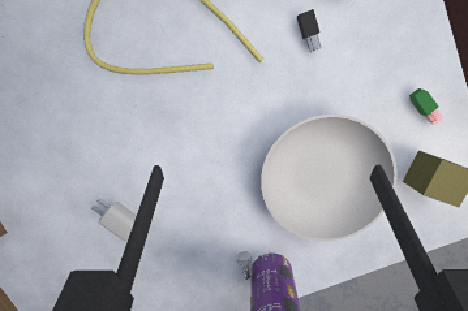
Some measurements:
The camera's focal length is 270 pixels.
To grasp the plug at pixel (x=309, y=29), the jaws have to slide right.
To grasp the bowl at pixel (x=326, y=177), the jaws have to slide right.
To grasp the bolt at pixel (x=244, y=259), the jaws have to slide left.
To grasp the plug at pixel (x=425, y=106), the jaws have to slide right.
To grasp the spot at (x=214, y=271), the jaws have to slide left.
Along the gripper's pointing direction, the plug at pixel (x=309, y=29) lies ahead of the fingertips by 19.7 cm.
